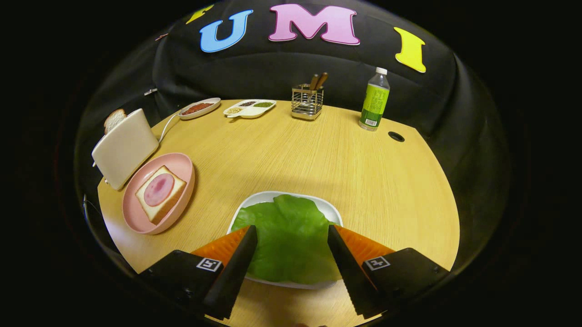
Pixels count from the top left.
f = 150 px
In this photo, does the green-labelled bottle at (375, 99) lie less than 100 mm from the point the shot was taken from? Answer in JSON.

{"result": false}

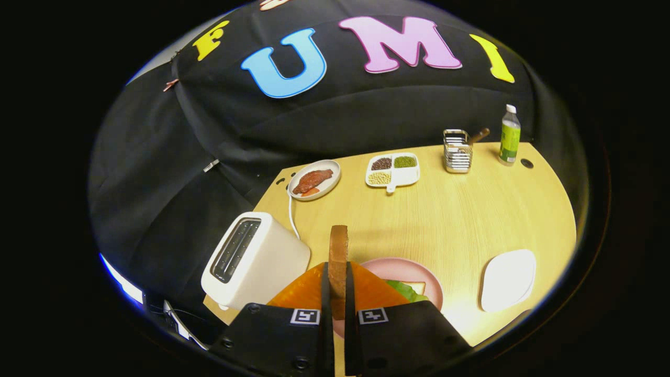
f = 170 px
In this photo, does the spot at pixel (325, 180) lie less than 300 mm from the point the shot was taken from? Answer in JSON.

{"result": false}

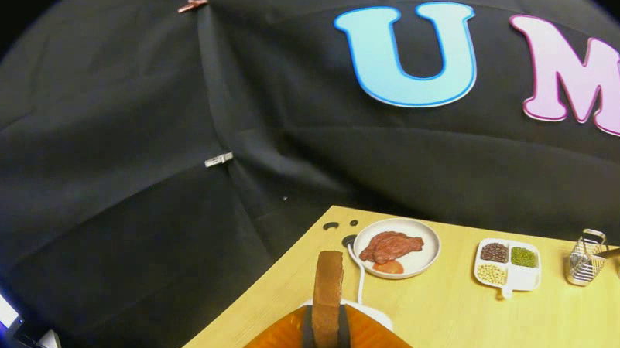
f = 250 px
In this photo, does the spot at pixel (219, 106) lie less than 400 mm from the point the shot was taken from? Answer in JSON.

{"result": false}

